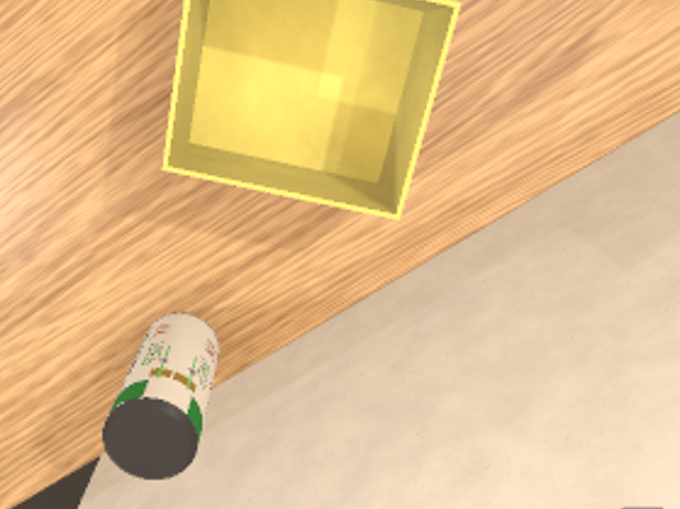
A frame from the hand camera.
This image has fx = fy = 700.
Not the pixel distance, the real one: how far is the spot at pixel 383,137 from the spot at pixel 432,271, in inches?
about 28.2 inches
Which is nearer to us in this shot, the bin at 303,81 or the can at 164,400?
the can
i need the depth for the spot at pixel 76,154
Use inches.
about 17.7 inches
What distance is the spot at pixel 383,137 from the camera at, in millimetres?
about 459 millimetres
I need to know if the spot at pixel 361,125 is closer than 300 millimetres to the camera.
nope
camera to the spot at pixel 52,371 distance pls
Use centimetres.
about 49.1 centimetres
